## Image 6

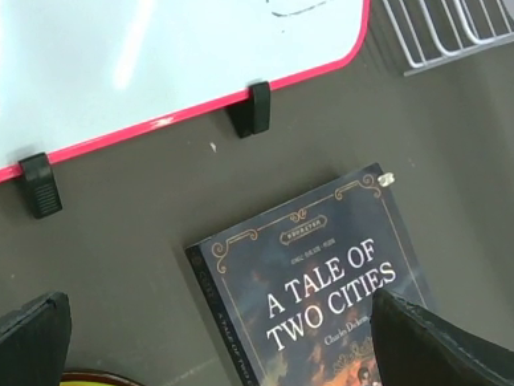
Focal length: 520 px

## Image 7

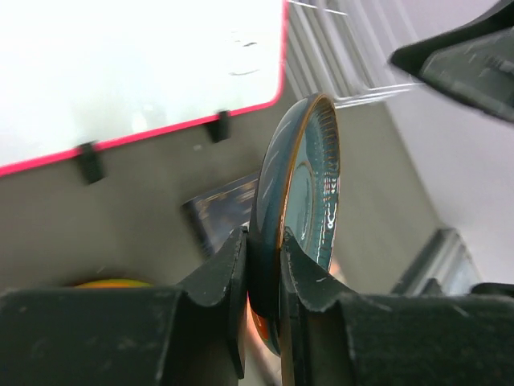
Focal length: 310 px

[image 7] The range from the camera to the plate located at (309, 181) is 21.3 cm.
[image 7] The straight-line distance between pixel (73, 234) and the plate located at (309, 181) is 18.7 cm.
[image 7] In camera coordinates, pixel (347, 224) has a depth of 47.4 cm.
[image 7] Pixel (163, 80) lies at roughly 27.3 cm from the camera.
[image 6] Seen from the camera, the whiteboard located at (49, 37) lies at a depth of 22.7 cm.
